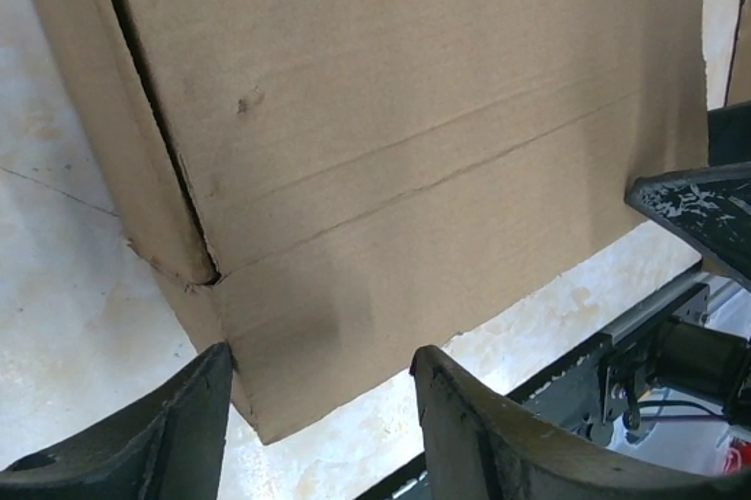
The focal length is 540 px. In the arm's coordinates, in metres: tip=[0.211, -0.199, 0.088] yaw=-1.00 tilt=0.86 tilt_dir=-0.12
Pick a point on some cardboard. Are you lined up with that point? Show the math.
Cardboard: pixel (407, 139)
Spot straight below the gripper: (325, 356)
Offset right in the image ≈ 0.028 m
Offset up in the image ≈ 0.059 m
Image right, in the arm's axes = (cos(yaw), sin(yaw)) = (cos(-1.00), sin(-1.00)) = (0.540, -0.841)
Image up, in the arm's axes = (-sin(yaw), cos(yaw)) = (0.841, 0.540)
Move = offset right · image right + offset up · image up = 0.028 · (0.540, -0.841) + 0.059 · (0.841, 0.540) = (0.065, 0.008) m
Target = tip + move = (0.211, -0.199) + (0.065, 0.008) = (0.276, -0.191) m
Distance to move = √(0.065² + 0.008²) = 0.065 m
Lined up (within 0.02 m)? 0.065 ≥ 0.02, so no
